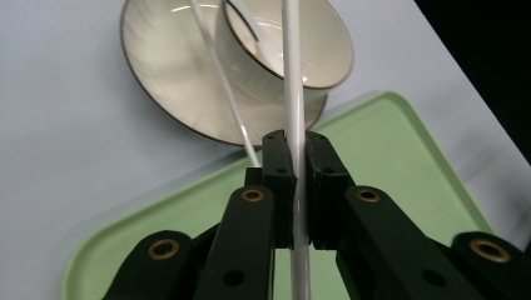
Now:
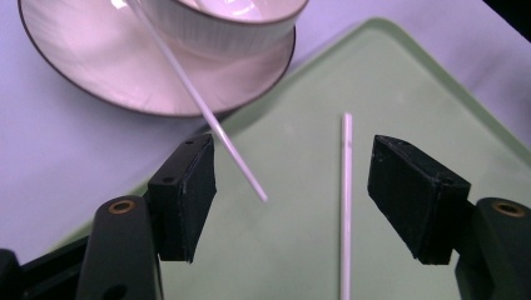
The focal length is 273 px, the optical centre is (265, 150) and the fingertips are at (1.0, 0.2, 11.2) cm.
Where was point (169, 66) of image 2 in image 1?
[224, 97]
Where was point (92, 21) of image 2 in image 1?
[167, 44]
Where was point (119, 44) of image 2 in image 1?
[184, 67]
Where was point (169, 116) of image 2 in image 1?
[213, 138]
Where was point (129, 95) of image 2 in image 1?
[185, 113]
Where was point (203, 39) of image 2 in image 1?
[261, 86]
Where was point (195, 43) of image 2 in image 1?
[253, 86]
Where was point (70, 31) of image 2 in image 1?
[151, 50]
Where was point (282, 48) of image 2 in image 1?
[315, 103]
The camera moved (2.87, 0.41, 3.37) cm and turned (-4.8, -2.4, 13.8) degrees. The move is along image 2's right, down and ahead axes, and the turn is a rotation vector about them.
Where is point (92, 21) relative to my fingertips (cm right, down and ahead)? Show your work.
Match in image 1: (167, 44)
Lens distortion: small
Without the rotation = (167, 44) rotated by (4.8, 2.4, -13.8) degrees = (151, 45)
Shift in x = 151 - 92 = 59 px
Pixels from centre = 151 - 265 = -114 px
Depth = (focal length * move right - pixels from centre * move ahead) / shift = (273 * 2.87 - (-114) * 3.37) / 59 = (783.51 - (-384.18)) / 59 = 1167.69 / 59 = 19.8 cm
Right of the camera ≈ -12.8 cm
Down from the camera ≈ -9.5 cm
From the fingertips = (right, down, depth) - fingertips = (-12.8, -9.5, 19.8) - (1.0, 0.2, 11.2) = (-13.8, -9.7, 8.6) cm
Would closing now pinch that exact spot? no
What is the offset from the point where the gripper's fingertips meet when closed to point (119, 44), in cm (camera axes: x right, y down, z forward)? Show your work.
Match in image 1: (184, 67)
Lens distortion: small
Without the rotation = (184, 67) rotated by (4.8, 2.4, -13.8) degrees = (174, 64)
Shift in x = 174 - 119 = 55 px
Pixels from centre = 174 - 265 = -91 px
Depth = (focal length * move right - pixels from centre * move ahead) / shift = (273 * 2.87 - (-91) * 3.37) / 55 = (783.51 - (-306.67)) / 55 = 1090.18 / 55 = 19.8 cm
Right of the camera ≈ -10.7 cm
Down from the camera ≈ -7.8 cm
From the fingertips = (right, down, depth) - fingertips = (-10.7, -7.8, 19.8) - (1.0, 0.2, 11.2) = (-11.7, -8.0, 8.6) cm
Would closing now pinch that exact spot? no
